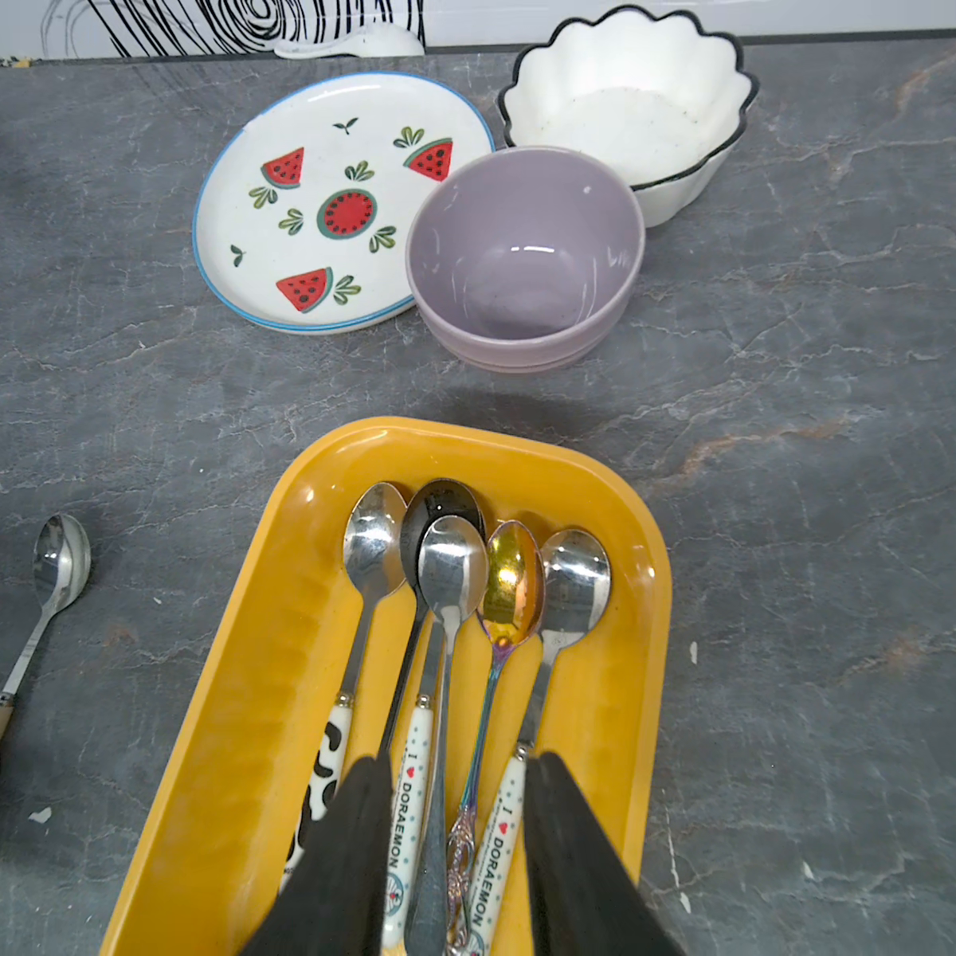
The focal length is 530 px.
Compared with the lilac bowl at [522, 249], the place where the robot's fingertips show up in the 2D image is lower.
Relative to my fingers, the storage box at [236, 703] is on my left.
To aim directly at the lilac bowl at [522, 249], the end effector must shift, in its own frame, up.
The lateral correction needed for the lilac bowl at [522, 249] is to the right.
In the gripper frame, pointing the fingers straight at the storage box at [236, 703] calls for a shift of 9 centimetres left and 9 centimetres down.
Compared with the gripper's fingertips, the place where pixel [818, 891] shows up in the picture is lower.
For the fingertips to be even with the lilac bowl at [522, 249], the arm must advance 26 centimetres.
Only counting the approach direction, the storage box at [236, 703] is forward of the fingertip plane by 10 centimetres.
